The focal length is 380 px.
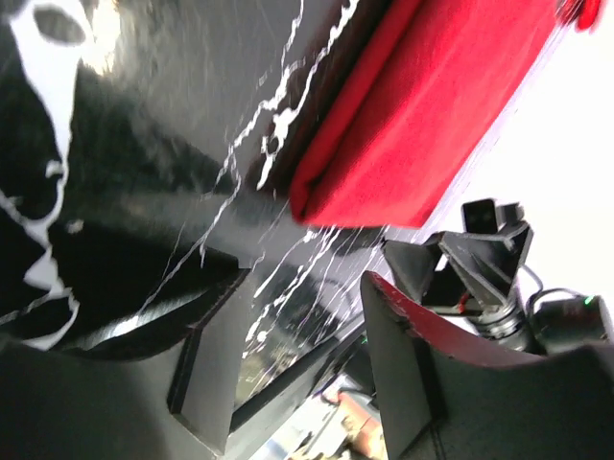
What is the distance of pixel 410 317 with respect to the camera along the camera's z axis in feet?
0.316

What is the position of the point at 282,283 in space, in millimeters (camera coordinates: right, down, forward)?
(-14, 26, 195)

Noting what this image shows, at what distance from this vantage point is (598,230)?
2.161 feet

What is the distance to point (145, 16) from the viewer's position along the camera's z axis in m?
0.065

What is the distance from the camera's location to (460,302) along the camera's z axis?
1.126ft

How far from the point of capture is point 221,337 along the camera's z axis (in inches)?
4.05

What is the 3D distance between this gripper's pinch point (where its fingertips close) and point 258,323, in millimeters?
65

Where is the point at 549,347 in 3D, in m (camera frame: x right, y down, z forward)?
(0.231, 0.109, 0.354)

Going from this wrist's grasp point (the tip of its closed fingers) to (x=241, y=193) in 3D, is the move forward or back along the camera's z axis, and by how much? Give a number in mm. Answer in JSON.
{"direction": "back", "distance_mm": 30}

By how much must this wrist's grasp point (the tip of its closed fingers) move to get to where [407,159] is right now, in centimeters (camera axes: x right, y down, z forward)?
(5.1, -5.6, 3.5)

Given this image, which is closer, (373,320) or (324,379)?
(373,320)

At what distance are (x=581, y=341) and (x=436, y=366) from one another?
0.360 m

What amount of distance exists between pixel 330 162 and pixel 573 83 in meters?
0.733

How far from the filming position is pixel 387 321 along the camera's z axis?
10.2 centimetres

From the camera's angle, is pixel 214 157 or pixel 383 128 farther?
pixel 383 128

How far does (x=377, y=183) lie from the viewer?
170 millimetres

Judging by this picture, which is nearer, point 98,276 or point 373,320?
point 98,276

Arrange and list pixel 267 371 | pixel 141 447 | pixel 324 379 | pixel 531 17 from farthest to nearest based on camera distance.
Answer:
pixel 324 379
pixel 267 371
pixel 531 17
pixel 141 447

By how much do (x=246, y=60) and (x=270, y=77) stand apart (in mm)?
11

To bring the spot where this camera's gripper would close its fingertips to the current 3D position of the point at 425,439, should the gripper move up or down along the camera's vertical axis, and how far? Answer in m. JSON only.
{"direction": "down", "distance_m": 0.020}

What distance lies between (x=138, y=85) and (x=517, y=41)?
216mm

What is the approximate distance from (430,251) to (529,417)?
0.349 m

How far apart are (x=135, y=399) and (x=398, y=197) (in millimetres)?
180

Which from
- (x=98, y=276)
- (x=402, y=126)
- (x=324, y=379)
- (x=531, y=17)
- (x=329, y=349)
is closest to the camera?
(x=98, y=276)

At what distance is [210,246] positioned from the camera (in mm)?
122

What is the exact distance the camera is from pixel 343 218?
16.0cm

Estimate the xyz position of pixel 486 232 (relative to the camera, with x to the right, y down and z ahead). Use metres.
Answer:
(0.196, -0.001, 0.410)
